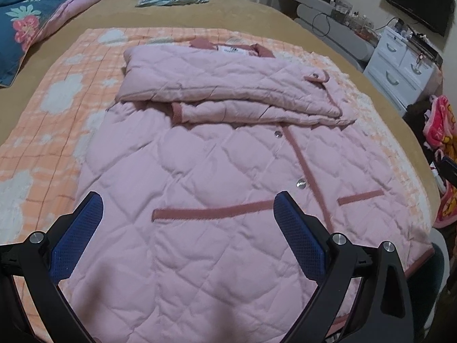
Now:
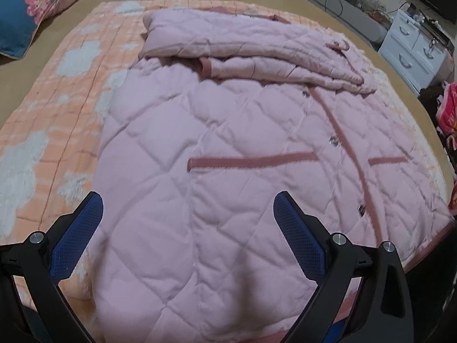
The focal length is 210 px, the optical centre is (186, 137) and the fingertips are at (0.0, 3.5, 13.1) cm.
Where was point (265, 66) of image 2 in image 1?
[237, 110]
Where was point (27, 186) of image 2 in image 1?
[16, 222]
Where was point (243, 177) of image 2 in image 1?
[201, 228]
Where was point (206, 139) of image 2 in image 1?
[170, 190]
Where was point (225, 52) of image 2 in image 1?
[197, 96]
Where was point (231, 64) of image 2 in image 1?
[202, 109]
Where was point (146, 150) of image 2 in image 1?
[116, 201]
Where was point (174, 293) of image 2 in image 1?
[139, 322]
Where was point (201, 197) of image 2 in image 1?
[162, 245]
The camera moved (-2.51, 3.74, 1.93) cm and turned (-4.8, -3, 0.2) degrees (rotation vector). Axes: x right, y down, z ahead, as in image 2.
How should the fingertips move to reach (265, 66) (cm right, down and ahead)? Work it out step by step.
Match in image 1: (237, 110)
Lens distortion: too large to triangulate
Depth ≈ 28.3 cm
Right of the camera ≈ 11.7 cm
Down from the camera ≈ -10.5 cm
From the fingertips = (right, down, depth) - fingertips = (11.7, -10.5, 28.3) - (0.0, 3.5, 13.1) = (11.7, -14.0, 15.2) cm
Would closing now pinch that exact spot? no
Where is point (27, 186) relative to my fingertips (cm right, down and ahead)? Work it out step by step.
Match in image 1: (16, 222)
Lens distortion: too large to triangulate
Depth ≈ 18.3 cm
Right of the camera ≈ -18.1 cm
Down from the camera ≈ 5.6 cm
From the fingertips = (right, down, depth) - fingertips = (-18.1, 5.6, 18.3) - (0.0, 3.5, 13.1) = (-18.1, 2.1, 5.2) cm
Would closing now pinch that exact spot? no
